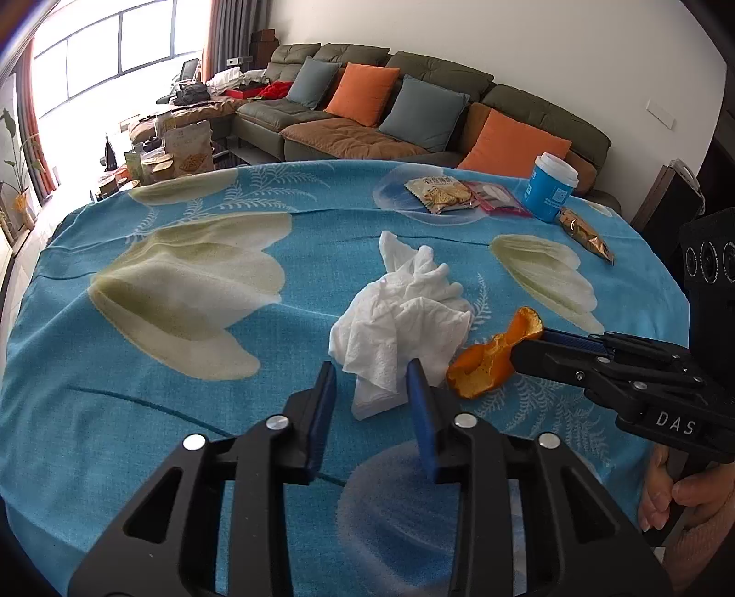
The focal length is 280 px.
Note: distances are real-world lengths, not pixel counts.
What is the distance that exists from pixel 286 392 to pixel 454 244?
6.54 inches

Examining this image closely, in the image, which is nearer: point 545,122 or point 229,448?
point 229,448

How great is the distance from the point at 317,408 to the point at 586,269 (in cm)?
30.6

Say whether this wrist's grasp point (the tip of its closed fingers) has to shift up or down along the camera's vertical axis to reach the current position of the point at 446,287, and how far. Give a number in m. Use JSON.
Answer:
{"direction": "up", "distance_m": 0.039}

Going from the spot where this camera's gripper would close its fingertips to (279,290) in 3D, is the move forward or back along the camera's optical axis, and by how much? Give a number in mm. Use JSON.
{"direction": "forward", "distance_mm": 30}

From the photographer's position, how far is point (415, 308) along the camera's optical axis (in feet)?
0.443

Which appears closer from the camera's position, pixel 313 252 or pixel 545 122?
pixel 313 252

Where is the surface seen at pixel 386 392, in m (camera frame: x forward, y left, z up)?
(0.115, -0.006, -0.041)

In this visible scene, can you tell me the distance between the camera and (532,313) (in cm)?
13.7

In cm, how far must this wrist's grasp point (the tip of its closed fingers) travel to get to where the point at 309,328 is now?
3.8

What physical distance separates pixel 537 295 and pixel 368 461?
178mm

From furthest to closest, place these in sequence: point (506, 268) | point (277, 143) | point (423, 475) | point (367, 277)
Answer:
1. point (277, 143)
2. point (506, 268)
3. point (367, 277)
4. point (423, 475)

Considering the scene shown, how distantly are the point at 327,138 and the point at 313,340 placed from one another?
1302 millimetres

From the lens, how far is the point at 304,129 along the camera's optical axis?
124.2cm

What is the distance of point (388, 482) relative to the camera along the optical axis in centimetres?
10.2

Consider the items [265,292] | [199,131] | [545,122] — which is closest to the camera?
[265,292]

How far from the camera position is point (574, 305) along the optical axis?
0.200m

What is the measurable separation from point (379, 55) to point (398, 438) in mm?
2103

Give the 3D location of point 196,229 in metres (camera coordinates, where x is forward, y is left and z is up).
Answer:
(0.181, 0.133, 0.050)

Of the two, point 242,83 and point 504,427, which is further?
point 242,83

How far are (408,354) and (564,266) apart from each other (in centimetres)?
21.8

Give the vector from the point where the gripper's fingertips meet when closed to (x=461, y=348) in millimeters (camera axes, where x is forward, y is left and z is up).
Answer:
(16, -49, 6)

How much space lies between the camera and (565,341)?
0.126 meters

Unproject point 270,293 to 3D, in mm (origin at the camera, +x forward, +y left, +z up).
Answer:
(156, 59, 1)

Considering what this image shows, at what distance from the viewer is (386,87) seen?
1284 millimetres

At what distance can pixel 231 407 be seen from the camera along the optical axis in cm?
11.1

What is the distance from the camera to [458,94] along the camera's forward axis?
1.079 metres
